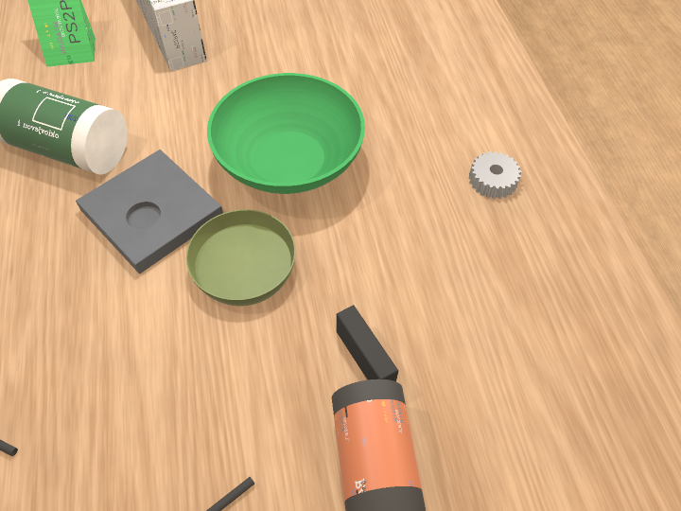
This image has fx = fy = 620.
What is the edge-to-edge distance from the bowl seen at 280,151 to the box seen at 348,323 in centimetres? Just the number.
12.0
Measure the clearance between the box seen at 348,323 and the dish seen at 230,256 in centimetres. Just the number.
5.9
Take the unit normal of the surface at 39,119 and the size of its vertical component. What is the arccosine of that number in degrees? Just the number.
34
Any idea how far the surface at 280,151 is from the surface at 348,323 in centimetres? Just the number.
21.9
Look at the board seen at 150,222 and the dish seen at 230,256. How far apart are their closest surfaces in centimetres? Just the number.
1.0
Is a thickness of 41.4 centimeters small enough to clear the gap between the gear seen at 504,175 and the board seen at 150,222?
No.
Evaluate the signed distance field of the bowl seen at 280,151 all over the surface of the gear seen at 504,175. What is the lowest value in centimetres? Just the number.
11.1
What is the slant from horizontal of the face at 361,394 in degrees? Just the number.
14
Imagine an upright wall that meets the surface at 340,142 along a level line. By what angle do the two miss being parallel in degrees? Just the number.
49
